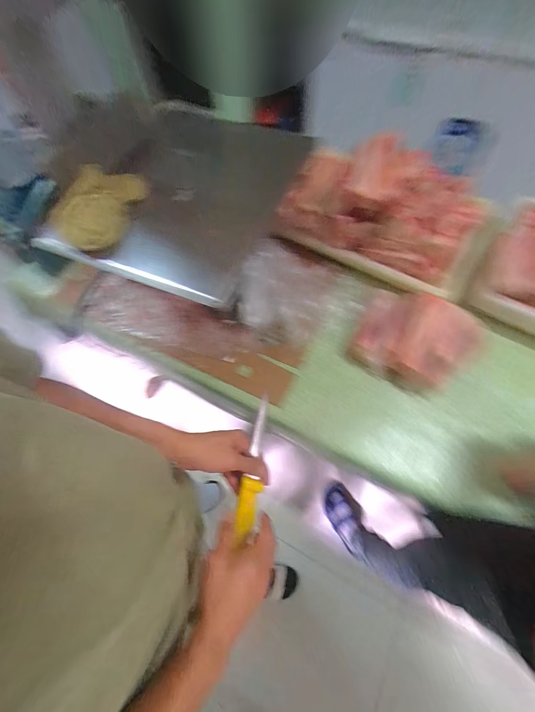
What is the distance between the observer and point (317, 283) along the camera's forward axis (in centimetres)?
77.2

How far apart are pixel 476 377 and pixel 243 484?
0.58 metres

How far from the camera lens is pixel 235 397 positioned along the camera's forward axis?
715 mm

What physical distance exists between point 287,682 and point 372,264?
1.59 meters

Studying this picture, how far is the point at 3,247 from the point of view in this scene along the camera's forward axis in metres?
1.01

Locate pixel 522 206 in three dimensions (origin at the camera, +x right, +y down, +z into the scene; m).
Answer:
(0.747, -0.439, 0.831)

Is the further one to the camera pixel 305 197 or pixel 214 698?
pixel 214 698

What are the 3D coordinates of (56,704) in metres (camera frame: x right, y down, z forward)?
(-0.135, 0.223, 0.181)

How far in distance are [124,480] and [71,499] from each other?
71 mm

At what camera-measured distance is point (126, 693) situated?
0.861 feet

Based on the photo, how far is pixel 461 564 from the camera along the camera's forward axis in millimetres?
730

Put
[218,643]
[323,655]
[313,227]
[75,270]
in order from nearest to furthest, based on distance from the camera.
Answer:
[218,643] < [313,227] < [75,270] < [323,655]

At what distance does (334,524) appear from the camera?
3.762 feet

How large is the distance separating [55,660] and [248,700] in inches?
55.57

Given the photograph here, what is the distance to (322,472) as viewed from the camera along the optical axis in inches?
50.48

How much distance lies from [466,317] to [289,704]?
4.917 feet

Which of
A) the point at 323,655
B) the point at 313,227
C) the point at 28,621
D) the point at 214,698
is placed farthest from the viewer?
the point at 323,655

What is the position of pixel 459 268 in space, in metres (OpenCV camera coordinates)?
(0.525, -0.240, 0.777)

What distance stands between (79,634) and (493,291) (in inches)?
36.12

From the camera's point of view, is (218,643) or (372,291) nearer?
(218,643)

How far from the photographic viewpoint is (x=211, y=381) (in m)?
0.72

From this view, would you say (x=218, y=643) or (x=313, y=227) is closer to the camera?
(x=218, y=643)

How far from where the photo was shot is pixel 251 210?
0.78 meters
